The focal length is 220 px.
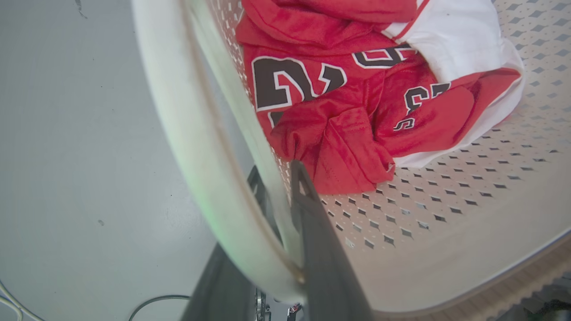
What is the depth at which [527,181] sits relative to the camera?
0.183 m

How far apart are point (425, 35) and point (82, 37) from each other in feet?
1.789

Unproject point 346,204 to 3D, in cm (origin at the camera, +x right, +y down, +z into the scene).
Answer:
(6.1, 5.1, 21.9)

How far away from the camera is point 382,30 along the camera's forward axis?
18.4cm

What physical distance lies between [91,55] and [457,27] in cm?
56.2

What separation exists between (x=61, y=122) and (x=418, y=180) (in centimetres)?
59.8

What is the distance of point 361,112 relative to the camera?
20.8 cm

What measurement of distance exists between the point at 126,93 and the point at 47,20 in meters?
0.186

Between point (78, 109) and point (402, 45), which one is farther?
point (78, 109)

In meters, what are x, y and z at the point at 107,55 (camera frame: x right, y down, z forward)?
(-0.333, -0.183, 0.395)

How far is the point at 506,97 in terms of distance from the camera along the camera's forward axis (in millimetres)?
222

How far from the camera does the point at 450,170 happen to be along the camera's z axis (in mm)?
214

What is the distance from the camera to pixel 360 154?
20.8cm

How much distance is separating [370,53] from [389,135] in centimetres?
7.9

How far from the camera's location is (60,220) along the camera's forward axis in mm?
431

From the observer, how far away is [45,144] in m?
0.401

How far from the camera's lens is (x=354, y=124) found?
20.9 centimetres

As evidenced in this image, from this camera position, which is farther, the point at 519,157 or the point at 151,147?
the point at 151,147

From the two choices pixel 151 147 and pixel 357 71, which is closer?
pixel 357 71

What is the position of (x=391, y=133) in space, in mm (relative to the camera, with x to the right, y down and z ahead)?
(104, -20, 215)

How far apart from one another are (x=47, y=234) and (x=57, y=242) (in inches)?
0.97
